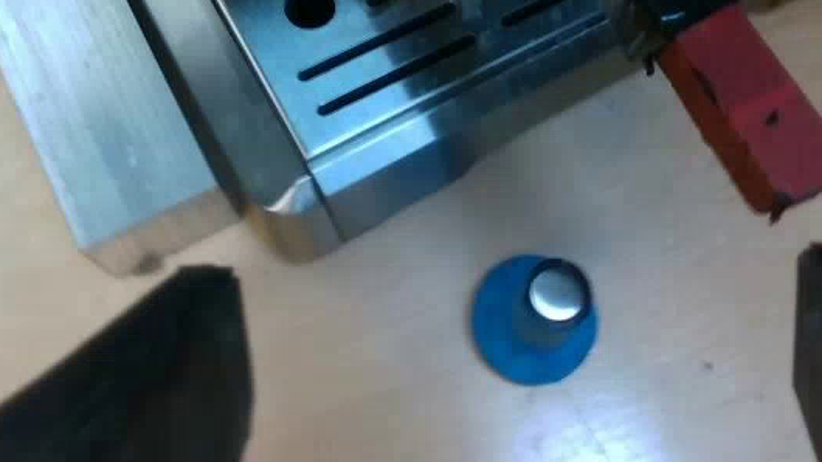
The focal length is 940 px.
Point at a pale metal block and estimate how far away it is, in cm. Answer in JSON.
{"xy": [84, 124], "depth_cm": 34.1}
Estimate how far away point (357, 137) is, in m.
0.344
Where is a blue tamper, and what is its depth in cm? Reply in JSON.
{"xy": [535, 318], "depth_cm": 31.6}
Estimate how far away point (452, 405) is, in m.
0.368
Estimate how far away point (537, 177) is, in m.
0.405
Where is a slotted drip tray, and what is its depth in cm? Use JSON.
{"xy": [394, 47], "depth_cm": 35.8}
